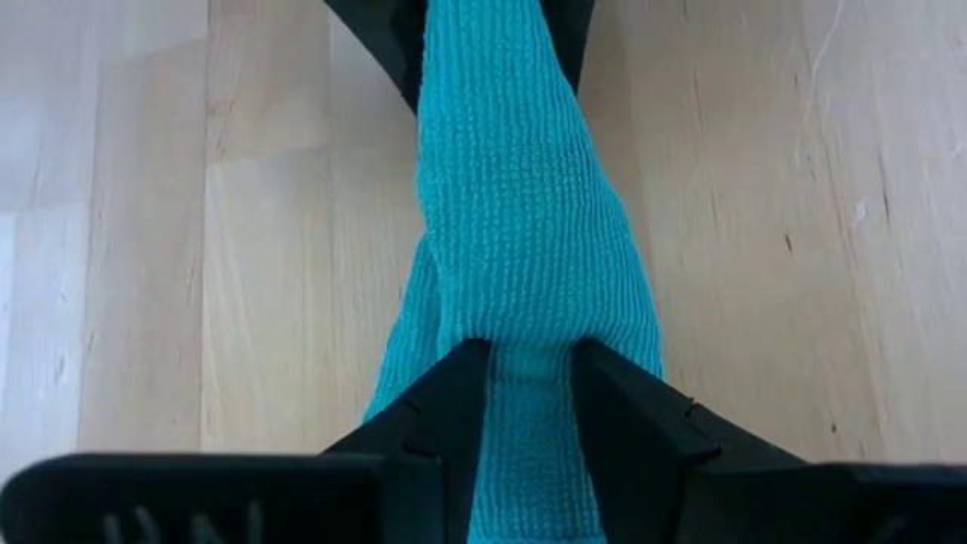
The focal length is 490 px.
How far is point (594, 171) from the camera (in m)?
0.11
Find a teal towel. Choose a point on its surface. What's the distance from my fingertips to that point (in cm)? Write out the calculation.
Where the fingertips would meet: pixel (532, 362), depth ≈ 11.0 cm
Teal towel: pixel (529, 281), depth ≈ 10.3 cm
Ahead = object depth − fingertip depth = 10.3 − 11.0 = -0.7 cm
Right of the fingertips ≈ -0.1 cm
Down from the fingertips ≈ -1.8 cm
Straight-line distance = √(ahead² + right² + down²) = √((-0.7)² + (-0.1)² + (-1.8)²) = 1.9 cm
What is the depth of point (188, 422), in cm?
15.3
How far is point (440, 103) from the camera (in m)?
0.11
